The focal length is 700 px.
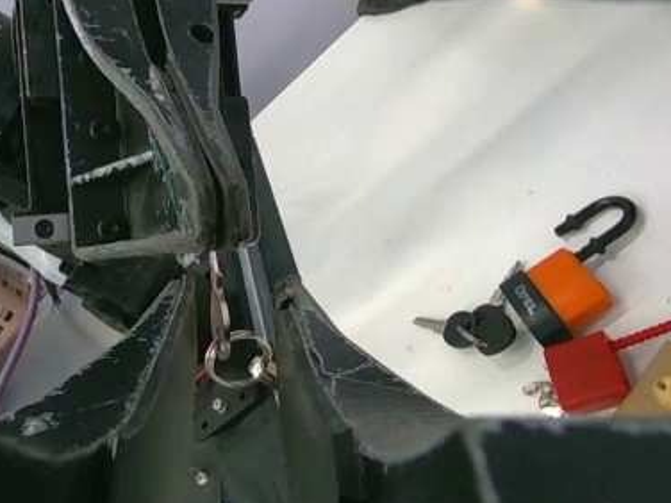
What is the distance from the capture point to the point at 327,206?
589 mm

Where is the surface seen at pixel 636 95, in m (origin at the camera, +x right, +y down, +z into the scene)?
(0.180, -0.095, 0.441)

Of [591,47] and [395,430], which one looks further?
[591,47]

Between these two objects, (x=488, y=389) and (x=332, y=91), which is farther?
(x=332, y=91)

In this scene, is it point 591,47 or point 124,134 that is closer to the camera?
point 124,134

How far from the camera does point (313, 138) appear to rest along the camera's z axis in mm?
661

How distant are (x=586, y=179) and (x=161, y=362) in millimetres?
382

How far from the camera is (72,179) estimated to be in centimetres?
19.3

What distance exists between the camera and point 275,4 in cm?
74.1

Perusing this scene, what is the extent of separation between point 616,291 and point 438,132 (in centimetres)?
20.7

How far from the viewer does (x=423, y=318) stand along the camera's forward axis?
452mm

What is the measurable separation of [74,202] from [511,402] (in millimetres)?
272

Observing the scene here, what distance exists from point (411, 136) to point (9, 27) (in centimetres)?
35.2

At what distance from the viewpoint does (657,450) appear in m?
0.037

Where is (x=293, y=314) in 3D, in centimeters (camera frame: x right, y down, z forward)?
(-0.7, 1.1, 12.1)

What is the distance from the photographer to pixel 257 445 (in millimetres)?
487

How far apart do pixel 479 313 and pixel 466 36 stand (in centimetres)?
26.8

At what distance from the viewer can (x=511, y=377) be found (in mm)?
395

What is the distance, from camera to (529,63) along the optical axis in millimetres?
516

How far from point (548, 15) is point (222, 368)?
1.199 ft

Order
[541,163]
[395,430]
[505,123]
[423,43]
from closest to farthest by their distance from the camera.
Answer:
[395,430]
[541,163]
[505,123]
[423,43]

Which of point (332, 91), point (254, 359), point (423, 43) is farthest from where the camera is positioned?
point (332, 91)

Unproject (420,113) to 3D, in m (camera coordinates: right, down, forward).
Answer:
(0.067, -0.112, 0.572)
